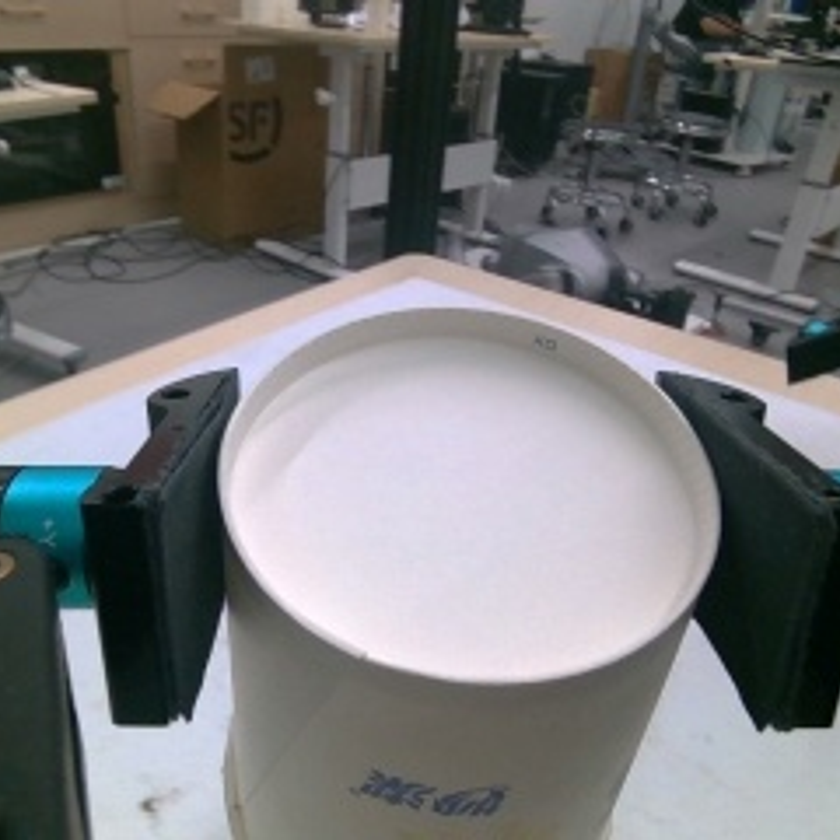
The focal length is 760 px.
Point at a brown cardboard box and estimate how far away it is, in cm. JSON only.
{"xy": [250, 120], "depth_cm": 253.2}
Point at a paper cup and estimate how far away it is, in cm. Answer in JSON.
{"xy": [467, 491], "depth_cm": 9.1}
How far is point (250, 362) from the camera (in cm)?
53.7
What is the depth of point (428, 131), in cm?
141.5
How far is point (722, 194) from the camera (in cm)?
401.4
